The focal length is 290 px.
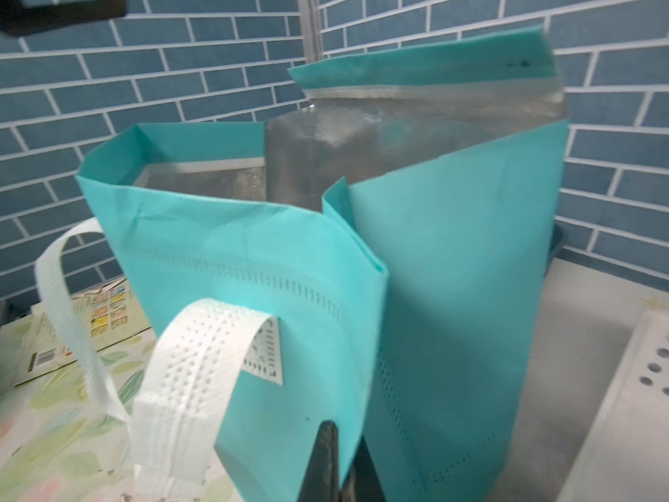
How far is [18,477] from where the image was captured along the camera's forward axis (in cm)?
26.5

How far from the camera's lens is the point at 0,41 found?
0.446m

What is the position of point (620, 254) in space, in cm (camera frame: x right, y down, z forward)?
(41.1, 0.5, 42.6)

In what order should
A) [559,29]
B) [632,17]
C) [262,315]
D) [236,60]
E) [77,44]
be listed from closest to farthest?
[262,315] → [632,17] → [559,29] → [77,44] → [236,60]

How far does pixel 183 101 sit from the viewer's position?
2.036 feet

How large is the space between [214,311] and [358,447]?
0.210 feet

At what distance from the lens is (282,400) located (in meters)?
0.115

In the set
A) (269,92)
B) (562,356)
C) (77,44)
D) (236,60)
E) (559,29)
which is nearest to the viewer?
(562,356)

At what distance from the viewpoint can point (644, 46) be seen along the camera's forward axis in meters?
0.347

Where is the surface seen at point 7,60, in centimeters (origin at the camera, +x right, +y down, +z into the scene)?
(-49.8, -26.9, 45.5)

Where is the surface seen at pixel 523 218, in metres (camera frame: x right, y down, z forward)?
(0.062, -0.010, 0.098)

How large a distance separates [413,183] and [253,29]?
29.65 inches

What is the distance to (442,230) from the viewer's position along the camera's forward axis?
0.307ft

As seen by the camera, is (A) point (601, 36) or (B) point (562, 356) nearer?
(B) point (562, 356)

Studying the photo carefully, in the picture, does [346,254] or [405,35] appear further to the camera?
[405,35]

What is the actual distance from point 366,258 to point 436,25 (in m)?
0.592

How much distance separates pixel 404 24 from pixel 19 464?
77.6cm

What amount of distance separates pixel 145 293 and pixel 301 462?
0.099m

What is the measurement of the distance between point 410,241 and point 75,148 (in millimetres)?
676

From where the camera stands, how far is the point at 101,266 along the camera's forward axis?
23.49 inches

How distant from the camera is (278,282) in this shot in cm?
9.9

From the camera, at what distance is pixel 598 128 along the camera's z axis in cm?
40.1

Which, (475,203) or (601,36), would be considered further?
(601,36)
